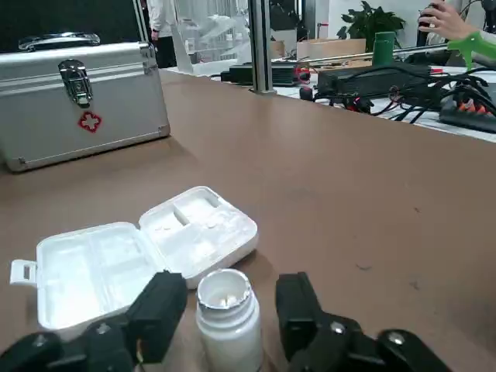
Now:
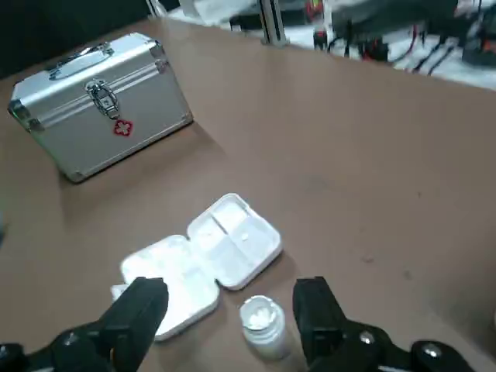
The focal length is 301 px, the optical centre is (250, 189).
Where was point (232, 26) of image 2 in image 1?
[223, 80]
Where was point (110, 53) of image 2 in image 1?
[95, 44]
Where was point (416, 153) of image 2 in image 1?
[408, 177]
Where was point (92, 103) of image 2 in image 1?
[61, 84]
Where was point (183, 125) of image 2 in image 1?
[157, 137]
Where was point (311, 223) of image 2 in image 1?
[294, 227]
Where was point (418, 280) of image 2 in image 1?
[429, 292]
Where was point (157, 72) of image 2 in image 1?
[143, 73]
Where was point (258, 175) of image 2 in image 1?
[234, 182]
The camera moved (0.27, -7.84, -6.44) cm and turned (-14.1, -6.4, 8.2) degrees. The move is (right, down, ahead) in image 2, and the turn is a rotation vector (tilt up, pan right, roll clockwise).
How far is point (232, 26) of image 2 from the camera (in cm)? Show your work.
In image 1: (223, 80)
Lens distortion: small
Without the rotation = (223, 80) rotated by (14.1, 6.4, -8.2) degrees = (233, -9)
Shift in y = -9 − 26 = -35 px
Pixels from centre = -9 − 189 = -198 px
Depth = (focal length × move down − pixels from centre × move ahead) ÷ shift = (301 × (-7.84) − (-198) × (-6.44)) ÷ (-35) = (-2359.84 − 1275.12) ÷ (-35) = -3634.96 ÷ (-35) = 103.9 cm
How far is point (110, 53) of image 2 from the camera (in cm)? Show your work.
In image 1: (95, 44)
Lens distortion: small
Without the rotation = (95, 44) rotated by (14.1, 6.4, -8.2) degrees = (90, -23)
Shift in y = -23 − 53 = -76 px
Pixels from centre = -23 − 189 = -212 px
Depth = (focal length × move down − pixels from centre × move ahead) ÷ shift = (301 × (-7.84) − (-212) × (-6.44)) ÷ (-76) = (-2359.84 − 1365.28) ÷ (-76) = -3725.12 ÷ (-76) = 49.0 cm
